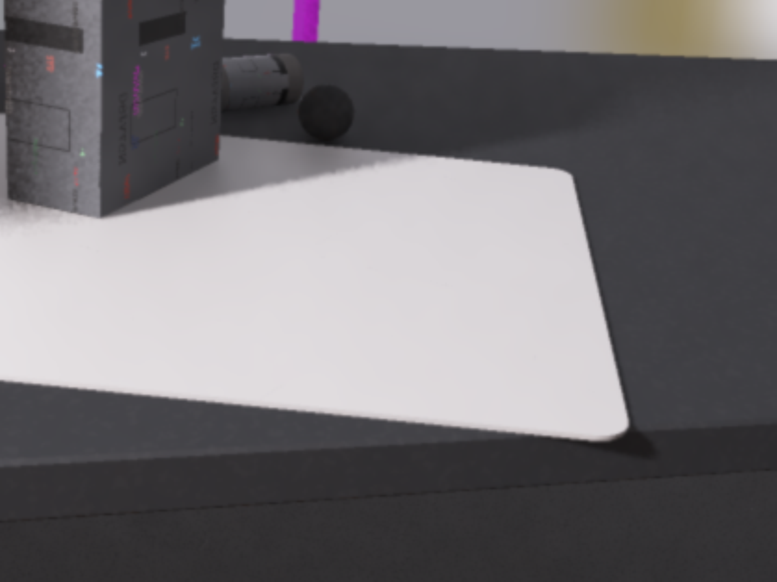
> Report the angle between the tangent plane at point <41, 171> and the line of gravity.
About 0°.
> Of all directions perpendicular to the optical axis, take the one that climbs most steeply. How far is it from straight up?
About 23°.
